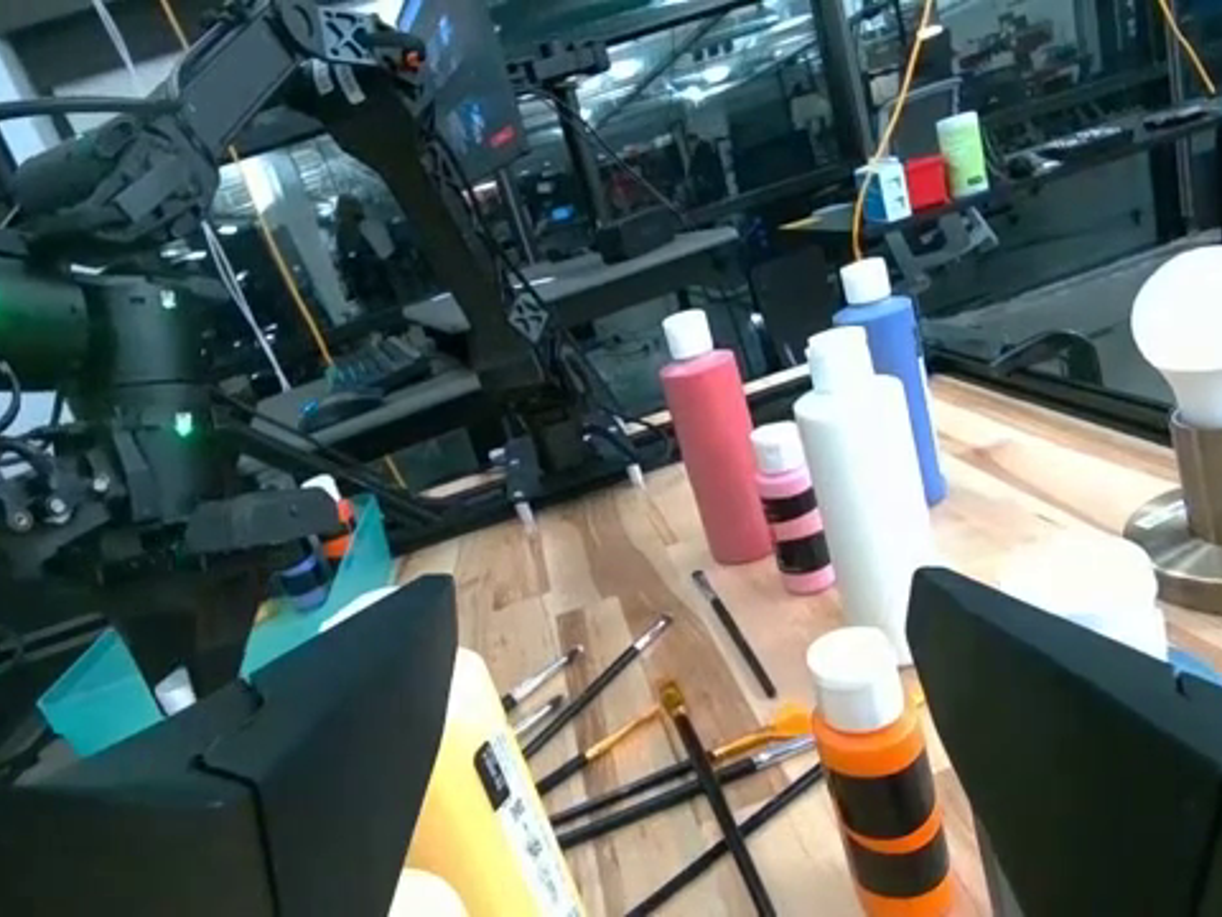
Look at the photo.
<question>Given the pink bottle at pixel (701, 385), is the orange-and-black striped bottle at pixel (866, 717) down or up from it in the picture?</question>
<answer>Down</answer>
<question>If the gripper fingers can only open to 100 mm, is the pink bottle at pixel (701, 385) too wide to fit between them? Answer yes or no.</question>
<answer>No</answer>
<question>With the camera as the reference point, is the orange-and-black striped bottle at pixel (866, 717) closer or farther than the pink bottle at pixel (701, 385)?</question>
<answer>Closer</answer>
